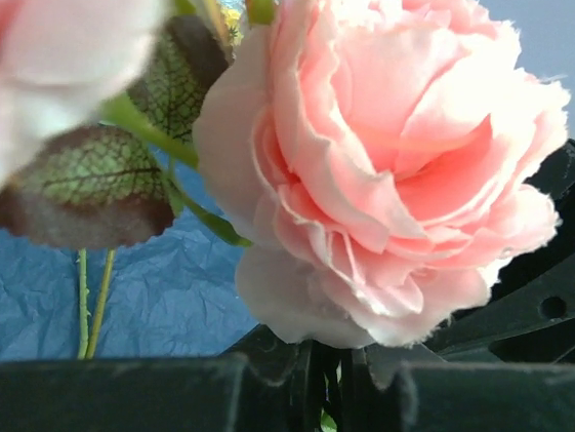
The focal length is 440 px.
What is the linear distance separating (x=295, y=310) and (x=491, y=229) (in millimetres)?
39

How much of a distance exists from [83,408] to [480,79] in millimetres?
68

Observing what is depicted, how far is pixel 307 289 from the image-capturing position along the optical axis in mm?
81

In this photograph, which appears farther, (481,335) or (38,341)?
(38,341)

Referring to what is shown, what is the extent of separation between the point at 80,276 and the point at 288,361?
0.35 metres

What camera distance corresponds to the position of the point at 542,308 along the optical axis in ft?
0.44

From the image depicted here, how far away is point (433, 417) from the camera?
0.03 metres

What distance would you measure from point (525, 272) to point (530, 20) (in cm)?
59.4

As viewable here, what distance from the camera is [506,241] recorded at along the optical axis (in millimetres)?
71

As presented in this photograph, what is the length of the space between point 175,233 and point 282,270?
39.3 centimetres

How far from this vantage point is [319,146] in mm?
63

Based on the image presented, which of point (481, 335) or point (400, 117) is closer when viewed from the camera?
point (400, 117)

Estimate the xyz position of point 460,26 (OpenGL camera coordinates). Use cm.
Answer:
(3.1, 3.4, -7.7)

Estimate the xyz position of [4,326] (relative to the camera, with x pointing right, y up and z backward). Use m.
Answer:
(-0.203, -0.080, -0.341)

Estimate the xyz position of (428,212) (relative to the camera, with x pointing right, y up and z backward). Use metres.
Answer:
(0.023, 0.000, -0.068)

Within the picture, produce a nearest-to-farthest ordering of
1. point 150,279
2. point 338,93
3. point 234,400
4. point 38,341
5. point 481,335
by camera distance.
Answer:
point 234,400 < point 338,93 < point 481,335 < point 38,341 < point 150,279

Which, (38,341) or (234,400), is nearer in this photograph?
(234,400)

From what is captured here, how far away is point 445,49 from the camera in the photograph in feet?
0.22

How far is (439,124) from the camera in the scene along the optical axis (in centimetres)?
6.9

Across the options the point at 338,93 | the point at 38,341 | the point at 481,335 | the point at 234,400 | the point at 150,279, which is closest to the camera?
the point at 234,400

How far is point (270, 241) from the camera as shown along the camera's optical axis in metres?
0.08

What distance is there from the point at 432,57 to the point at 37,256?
38.2 centimetres

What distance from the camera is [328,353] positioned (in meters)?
0.09
